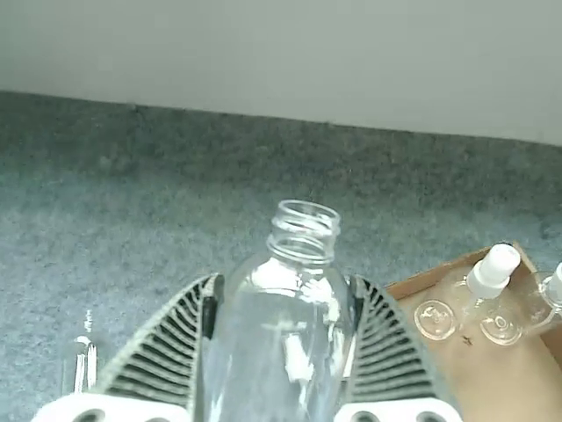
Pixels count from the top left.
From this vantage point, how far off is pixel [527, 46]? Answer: Somewhere near 36.2 cm.
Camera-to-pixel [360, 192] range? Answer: That's 43.6 cm.
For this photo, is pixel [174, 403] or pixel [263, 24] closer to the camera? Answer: Closer: pixel [174, 403]
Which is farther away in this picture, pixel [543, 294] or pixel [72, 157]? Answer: Pixel [72, 157], by depth.
